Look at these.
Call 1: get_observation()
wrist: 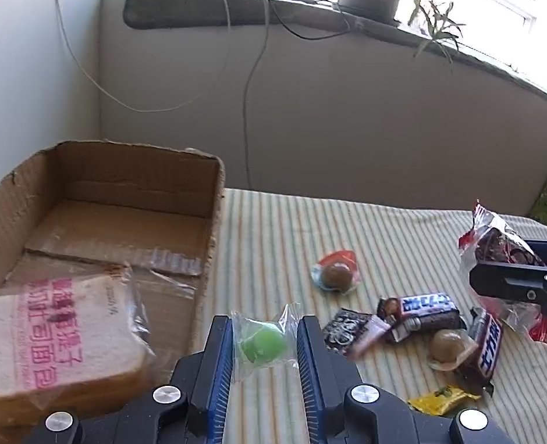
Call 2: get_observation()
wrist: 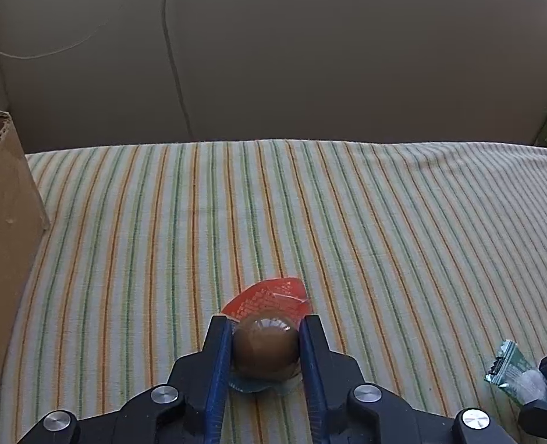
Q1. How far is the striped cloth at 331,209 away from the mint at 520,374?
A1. Close to 12.6 cm.

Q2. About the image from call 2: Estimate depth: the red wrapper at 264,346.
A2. I'd say 11.0 cm.

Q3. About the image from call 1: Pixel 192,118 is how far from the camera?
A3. Its depth is about 65.6 cm.

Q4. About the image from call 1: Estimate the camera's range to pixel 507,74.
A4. The camera is 64.5 cm from pixel 507,74.

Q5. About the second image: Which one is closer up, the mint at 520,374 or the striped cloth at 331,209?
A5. The mint.

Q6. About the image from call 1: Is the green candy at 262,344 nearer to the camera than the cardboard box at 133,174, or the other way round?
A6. It looks like the green candy is nearer.

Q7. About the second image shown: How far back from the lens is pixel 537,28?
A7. Roughly 50.7 cm.

